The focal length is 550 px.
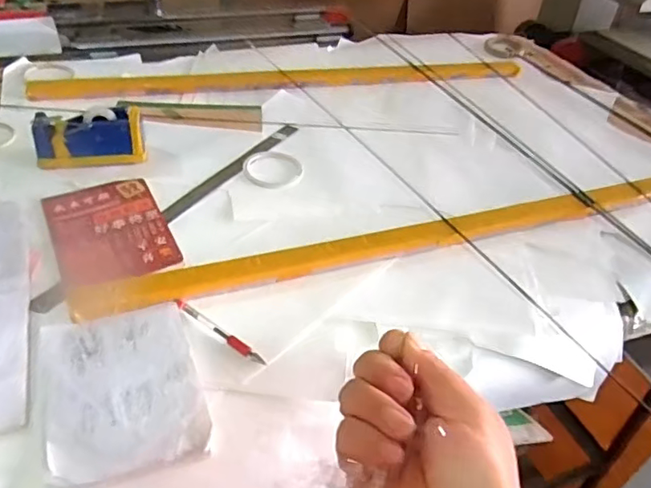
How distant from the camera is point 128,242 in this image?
690 mm

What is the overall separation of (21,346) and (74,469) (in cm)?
16.2

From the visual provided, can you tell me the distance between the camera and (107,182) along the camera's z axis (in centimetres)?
79.0

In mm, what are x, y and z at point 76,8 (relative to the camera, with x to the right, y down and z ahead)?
(-783, -741, 1751)

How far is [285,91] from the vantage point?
104.1 cm

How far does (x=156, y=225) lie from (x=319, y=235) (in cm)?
21.3

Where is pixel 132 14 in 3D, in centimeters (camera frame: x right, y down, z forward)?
(-63.3, -75.3, 181.9)

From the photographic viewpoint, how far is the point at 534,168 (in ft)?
3.03

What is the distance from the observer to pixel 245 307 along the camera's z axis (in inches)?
24.64

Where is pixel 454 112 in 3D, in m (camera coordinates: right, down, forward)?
(0.247, -0.250, 1.052)

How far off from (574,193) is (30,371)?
2.507 ft

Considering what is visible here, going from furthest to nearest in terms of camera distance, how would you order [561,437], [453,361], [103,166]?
[561,437] → [103,166] → [453,361]

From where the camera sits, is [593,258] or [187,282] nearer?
[187,282]

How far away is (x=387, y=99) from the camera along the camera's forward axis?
1064 mm

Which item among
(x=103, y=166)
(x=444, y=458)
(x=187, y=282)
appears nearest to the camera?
(x=444, y=458)

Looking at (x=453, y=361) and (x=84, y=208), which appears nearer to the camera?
(x=453, y=361)

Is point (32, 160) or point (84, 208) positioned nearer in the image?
point (84, 208)

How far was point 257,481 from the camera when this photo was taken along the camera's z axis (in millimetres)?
502

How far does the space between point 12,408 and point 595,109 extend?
114.0 cm

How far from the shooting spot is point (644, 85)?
1.89m

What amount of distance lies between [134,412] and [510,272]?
47.8 cm

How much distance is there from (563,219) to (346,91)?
1.560 ft

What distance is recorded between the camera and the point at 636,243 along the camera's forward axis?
79.2 cm
